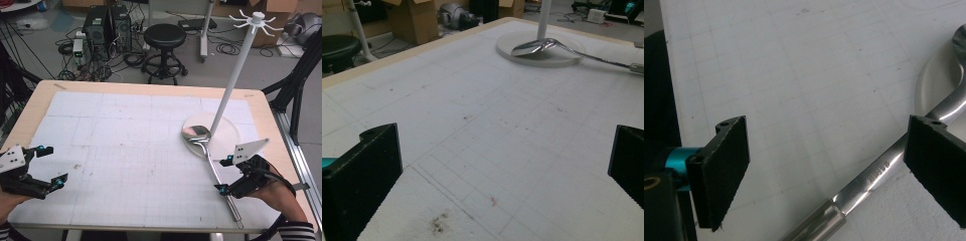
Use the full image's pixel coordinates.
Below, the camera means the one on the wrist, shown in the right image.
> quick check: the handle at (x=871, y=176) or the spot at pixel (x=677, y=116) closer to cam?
handle at (x=871, y=176)
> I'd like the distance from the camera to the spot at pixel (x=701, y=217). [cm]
7.0
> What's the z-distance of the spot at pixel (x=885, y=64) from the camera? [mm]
228
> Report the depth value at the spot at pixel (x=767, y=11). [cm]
26.0
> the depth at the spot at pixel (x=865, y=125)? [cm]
20.3
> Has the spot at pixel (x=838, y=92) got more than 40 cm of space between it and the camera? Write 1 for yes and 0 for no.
0
